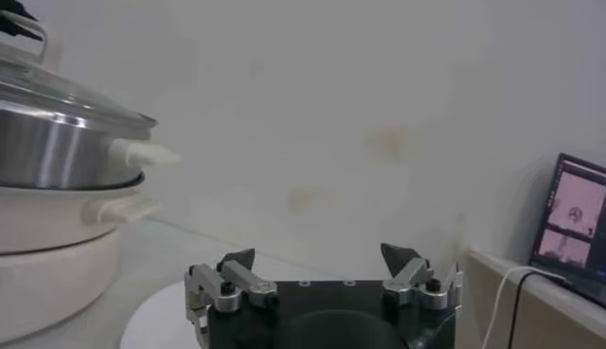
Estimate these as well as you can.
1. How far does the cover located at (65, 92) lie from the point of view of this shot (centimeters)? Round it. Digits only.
26
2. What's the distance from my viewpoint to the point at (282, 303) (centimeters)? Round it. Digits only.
15
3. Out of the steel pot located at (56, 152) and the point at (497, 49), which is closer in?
steel pot located at (56, 152)
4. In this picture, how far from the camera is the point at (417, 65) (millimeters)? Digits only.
653
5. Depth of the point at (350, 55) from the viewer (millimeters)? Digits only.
647
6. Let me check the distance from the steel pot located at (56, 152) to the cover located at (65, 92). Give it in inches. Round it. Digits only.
2
